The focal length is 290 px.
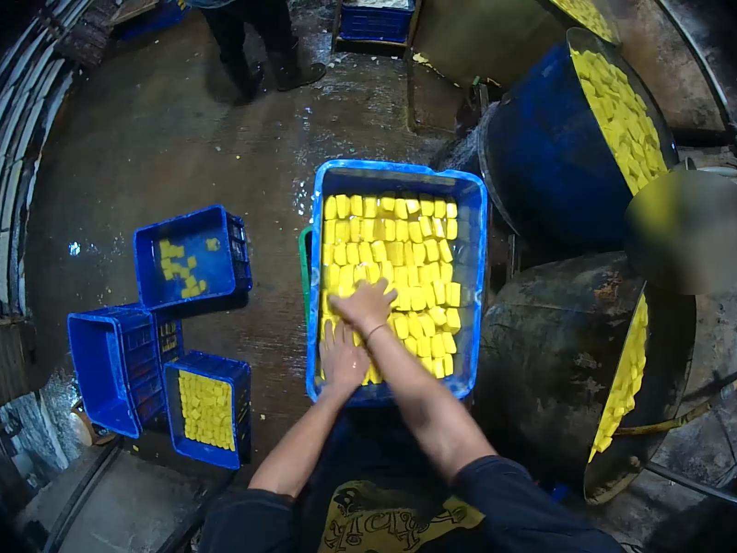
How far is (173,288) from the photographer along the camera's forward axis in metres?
1.103

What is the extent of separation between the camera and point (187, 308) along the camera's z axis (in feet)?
3.943

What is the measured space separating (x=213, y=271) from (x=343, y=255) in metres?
0.806

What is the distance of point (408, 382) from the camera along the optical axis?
36.0cm

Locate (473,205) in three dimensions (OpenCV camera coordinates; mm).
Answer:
(236, -161, 596)

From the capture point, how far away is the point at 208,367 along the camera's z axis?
1.082 meters

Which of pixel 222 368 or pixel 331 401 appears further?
pixel 222 368

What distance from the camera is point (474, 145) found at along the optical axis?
0.778 m

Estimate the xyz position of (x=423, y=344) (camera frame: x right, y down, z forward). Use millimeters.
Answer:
(125, 154, 630)

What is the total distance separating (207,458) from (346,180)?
4.373 feet

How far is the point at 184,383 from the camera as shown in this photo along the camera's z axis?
108.3 cm

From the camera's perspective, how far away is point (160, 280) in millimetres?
1068

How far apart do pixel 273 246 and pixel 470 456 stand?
1.207 m

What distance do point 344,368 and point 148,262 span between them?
1.135 meters

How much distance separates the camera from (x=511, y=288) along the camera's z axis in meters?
0.706

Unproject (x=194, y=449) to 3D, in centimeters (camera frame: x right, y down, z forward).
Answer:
(-85.4, 83.7, 99.7)

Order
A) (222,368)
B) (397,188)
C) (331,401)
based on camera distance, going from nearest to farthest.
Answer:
1. (331,401)
2. (397,188)
3. (222,368)

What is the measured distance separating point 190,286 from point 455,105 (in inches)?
61.25

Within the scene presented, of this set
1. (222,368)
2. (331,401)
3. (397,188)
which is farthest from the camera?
(222,368)

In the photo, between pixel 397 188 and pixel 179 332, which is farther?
pixel 179 332

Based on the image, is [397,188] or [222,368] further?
[222,368]

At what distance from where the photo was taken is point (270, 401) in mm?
1265

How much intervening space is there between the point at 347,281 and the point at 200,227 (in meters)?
0.897
